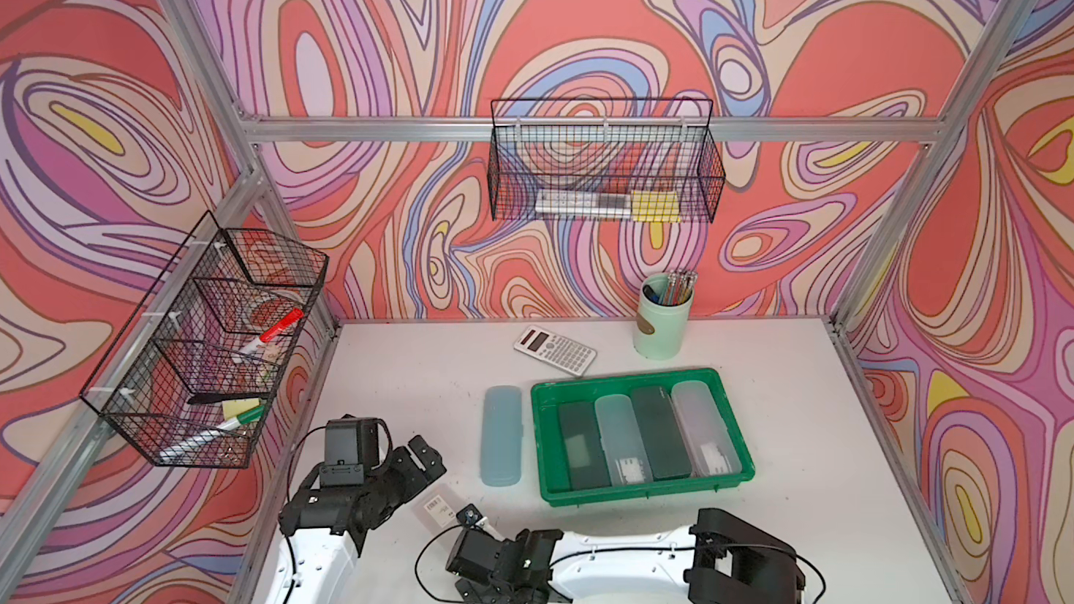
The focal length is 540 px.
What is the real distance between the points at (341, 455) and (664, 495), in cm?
56.1
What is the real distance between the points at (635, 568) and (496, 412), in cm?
58.4
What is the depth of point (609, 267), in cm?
117.0
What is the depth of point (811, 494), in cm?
96.1
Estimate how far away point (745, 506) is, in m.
0.942
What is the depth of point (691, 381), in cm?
107.1
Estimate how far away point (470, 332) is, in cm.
125.9
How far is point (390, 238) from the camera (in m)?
1.106
